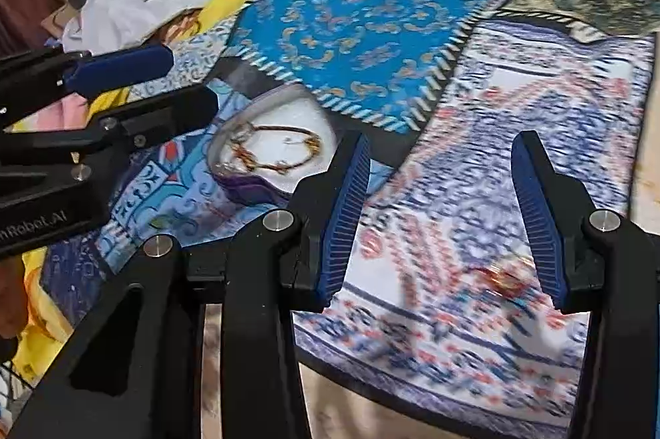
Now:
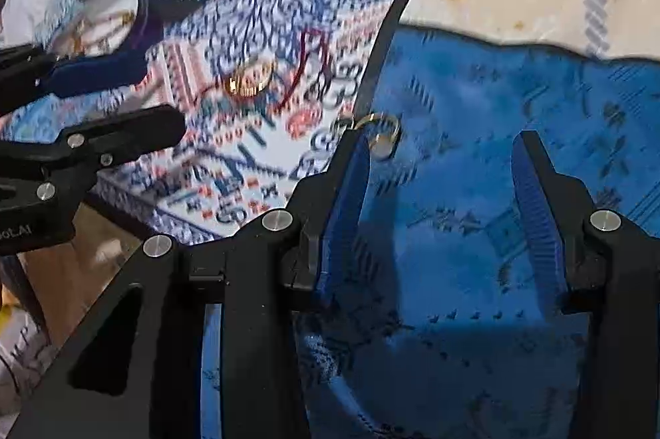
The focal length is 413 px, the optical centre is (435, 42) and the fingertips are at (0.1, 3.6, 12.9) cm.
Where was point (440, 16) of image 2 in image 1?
out of view
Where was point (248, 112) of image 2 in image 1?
[507, 302]
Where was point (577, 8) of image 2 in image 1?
out of view
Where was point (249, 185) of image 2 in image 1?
[527, 374]
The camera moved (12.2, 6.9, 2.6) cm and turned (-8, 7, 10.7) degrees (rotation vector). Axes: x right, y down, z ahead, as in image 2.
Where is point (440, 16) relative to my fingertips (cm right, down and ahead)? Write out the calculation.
In image 1: out of view, so can't triangulate
Depth ≈ 20.6 cm
Right of the camera = (x - centre x) * depth / focal length = (440 - 435) * 20.6 / 413 = 0.2 cm
Down from the camera = (y - centre y) * depth / focal length = (16 - 42) * 20.6 / 413 = -1.3 cm
Offset = (right, down, depth) - fingertips = (0.2, -1.3, 20.6) - (0.1, 3.6, 12.9) = (0.1, -4.9, 7.7) cm
Would closing now pinch that exact spot? no
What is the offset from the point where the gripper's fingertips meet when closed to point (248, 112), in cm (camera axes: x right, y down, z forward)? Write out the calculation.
In image 1: (507, 302)
Lens distortion: too large to triangulate
Depth ≈ 17.3 cm
Right of the camera ≈ -8.5 cm
Down from the camera ≈ 3.2 cm
Offset = (right, down, depth) - fingertips = (-8.5, 3.2, 17.3) - (0.1, 3.6, 12.9) = (-8.6, -0.4, 4.4) cm
Would closing now pinch that exact spot? no
